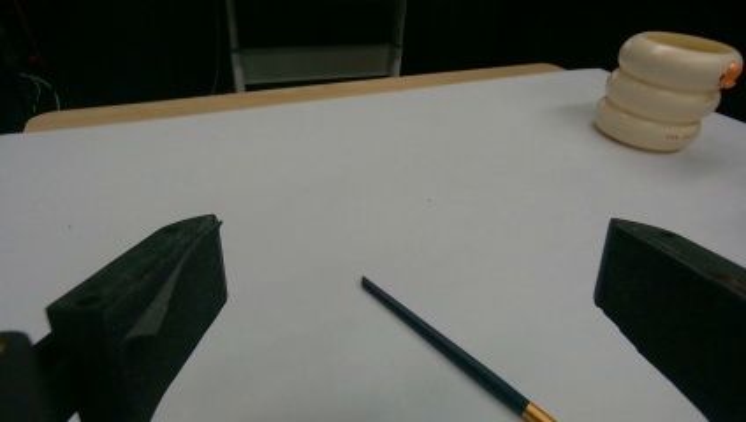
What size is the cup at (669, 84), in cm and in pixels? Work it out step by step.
Real size ≈ 12.9 cm
Edges: (642, 148), (691, 35)
Apparent size = √((691 - 642)² + (148 - 35)²) = 123 px
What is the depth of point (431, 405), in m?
0.177
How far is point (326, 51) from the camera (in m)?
1.719
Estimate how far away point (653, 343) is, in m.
0.077
